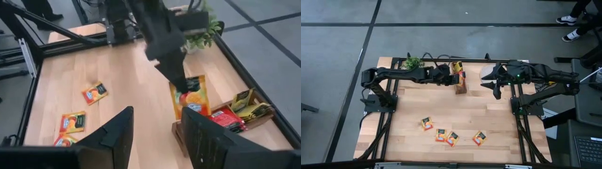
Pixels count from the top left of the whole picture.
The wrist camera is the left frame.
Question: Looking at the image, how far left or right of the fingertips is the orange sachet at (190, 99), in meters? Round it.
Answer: 0.08 m to the right

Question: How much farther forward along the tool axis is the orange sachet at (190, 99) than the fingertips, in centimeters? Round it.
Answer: ~19 cm

